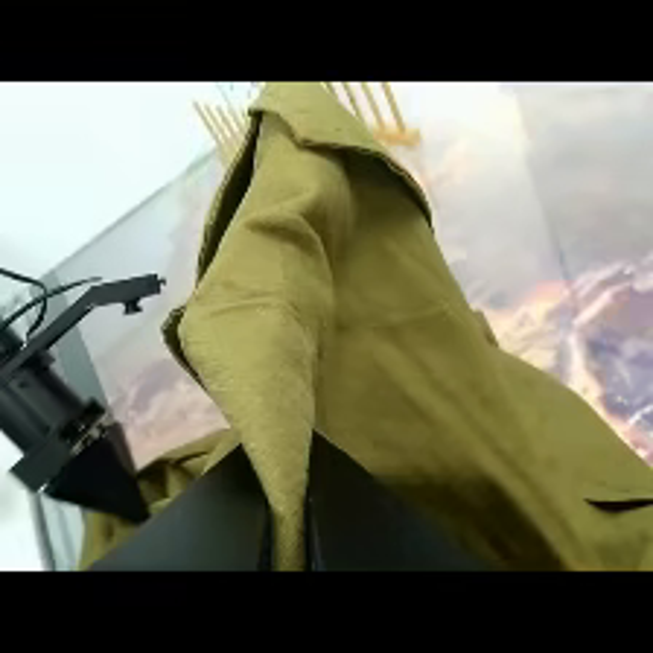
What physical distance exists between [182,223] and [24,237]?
0.281 meters

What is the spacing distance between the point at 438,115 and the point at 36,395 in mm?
653

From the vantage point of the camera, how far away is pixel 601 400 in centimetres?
45.5

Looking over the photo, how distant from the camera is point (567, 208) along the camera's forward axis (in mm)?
617

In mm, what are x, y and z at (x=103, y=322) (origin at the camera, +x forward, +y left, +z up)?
(902, 243, 55)

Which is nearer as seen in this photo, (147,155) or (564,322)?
(564,322)

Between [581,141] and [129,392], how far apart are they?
0.542m

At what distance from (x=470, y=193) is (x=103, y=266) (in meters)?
0.587

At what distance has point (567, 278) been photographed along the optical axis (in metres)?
0.555

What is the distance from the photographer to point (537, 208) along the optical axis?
63.7 cm

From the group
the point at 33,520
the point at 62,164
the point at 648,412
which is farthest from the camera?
the point at 62,164

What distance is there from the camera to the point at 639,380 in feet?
1.489

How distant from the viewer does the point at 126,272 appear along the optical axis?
0.985 meters

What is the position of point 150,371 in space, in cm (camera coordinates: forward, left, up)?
(75.4, 15.0, -1.0)

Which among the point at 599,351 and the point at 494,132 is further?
the point at 494,132

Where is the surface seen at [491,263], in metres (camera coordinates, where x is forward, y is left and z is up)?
(0.613, -0.191, 0.091)

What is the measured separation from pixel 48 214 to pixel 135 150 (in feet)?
0.583

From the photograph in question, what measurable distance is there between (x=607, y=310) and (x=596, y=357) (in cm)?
4.9

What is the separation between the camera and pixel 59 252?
1.136 meters

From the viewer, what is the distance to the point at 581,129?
0.692 metres

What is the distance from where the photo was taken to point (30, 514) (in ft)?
2.218

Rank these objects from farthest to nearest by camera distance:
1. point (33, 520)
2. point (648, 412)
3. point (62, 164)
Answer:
point (62, 164)
point (33, 520)
point (648, 412)

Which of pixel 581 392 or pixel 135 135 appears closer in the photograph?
pixel 581 392
